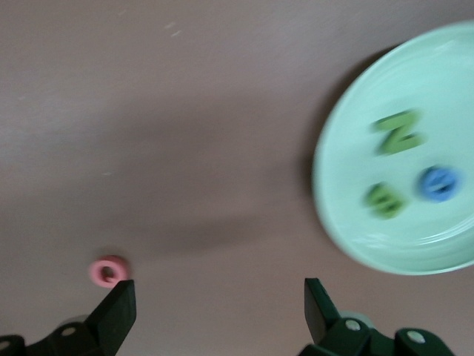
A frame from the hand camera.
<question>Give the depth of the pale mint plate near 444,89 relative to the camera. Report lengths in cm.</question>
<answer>22.4 centimeters</answer>
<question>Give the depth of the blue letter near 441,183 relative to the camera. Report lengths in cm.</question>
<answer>24.5 centimeters</answer>
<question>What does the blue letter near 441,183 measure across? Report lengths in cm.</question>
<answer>3.2 centimeters</answer>
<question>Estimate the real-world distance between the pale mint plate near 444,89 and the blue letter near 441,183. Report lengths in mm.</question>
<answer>79 millimeters</answer>
